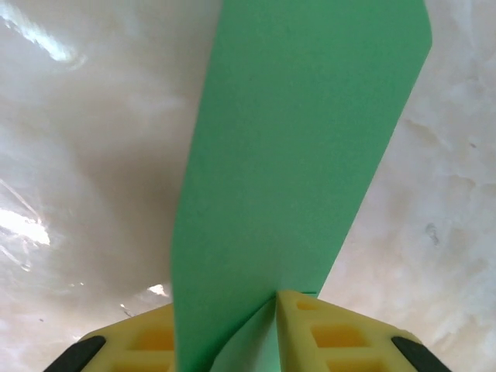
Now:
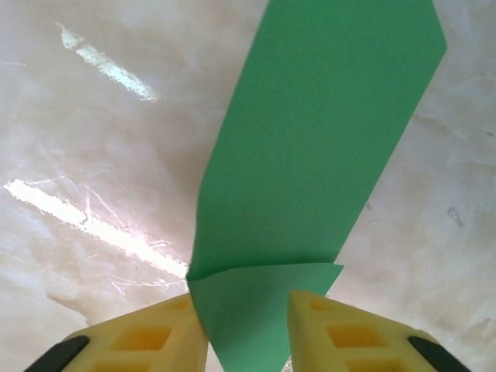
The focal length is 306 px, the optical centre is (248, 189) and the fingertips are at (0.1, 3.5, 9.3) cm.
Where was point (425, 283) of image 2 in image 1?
[397, 303]
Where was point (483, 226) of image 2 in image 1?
[455, 242]
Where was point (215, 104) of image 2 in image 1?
[164, 89]
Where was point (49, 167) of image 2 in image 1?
out of view
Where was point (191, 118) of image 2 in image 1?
[128, 108]
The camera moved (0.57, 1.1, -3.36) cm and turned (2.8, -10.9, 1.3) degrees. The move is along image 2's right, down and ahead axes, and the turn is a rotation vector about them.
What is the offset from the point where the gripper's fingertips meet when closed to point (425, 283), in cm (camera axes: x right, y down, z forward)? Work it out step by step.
Same point in image 1: (397, 303)
Lens distortion: small
With the camera's turn undone = (397, 303) rotated by (-2.8, 10.9, -1.3) degrees = (485, 331)
Disparity in x = 485 − 425 = 60 px
Pixels from centre = 485 − 248 = 237 px
Depth = (focal length × move right − pixels from centre × move ahead) ÷ disparity = (306 × 0.57 − 237 × (-3.36)) ÷ 60 = (174.42 − (-796.32)) ÷ 60 = 970.74 ÷ 60 = 16.2 cm
Right of the camera = (x − centre x) × depth ÷ focal length = (425 − 248) × 16.2 ÷ 306 = 9.4 cm
Down from the camera = (y − centre y) × depth ÷ focal length = (283 − 189) × 16.2 ÷ 306 = 5.0 cm
Offset = (right, down, depth) − fingertips = (9.4, 5.0, 16.2) − (0.1, 3.5, 9.3) = (9.3, 1.5, 6.9) cm
Would closing now pinch that exact spot? no
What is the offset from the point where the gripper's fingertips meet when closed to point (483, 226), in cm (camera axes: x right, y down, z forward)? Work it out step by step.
Same point in image 1: (455, 242)
Lens distortion: small
With the camera's turn undone = (455, 242) rotated by (-2.8, 10.9, -1.3) degrees = (558, 262)
Disparity in x = 558 − 483 = 75 px
Pixels from centre = 558 − 248 = 310 px
Depth = (focal length × move right − pixels from centre × move ahead) ÷ disparity = (306 × 0.57 − 310 × (-3.36)) ÷ 75 = (174.42 − (-1041.6)) ÷ 75 = 1216.02 ÷ 75 = 16.2 cm
Right of the camera ≈ 12.7 cm
Down from the camera ≈ 2.0 cm
Offset = (right, down, depth) − fingertips = (12.7, 2.0, 16.2) − (0.1, 3.5, 9.3) = (12.6, -1.5, 6.9) cm
Would closing now pinch that exact spot? no
